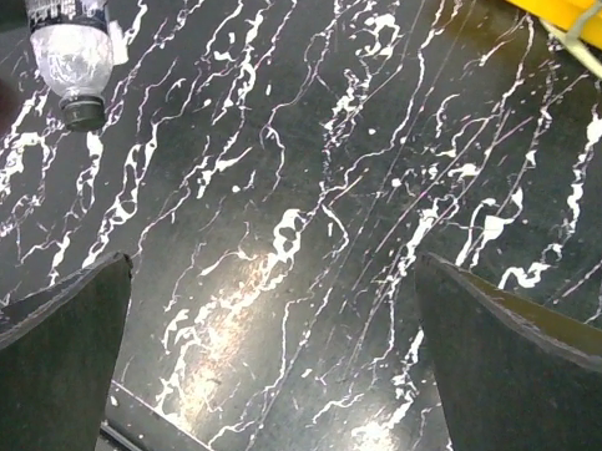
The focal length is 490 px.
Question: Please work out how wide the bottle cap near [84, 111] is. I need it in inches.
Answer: Approximately 1.1 in.

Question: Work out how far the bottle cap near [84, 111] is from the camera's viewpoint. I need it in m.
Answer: Approximately 0.348 m.

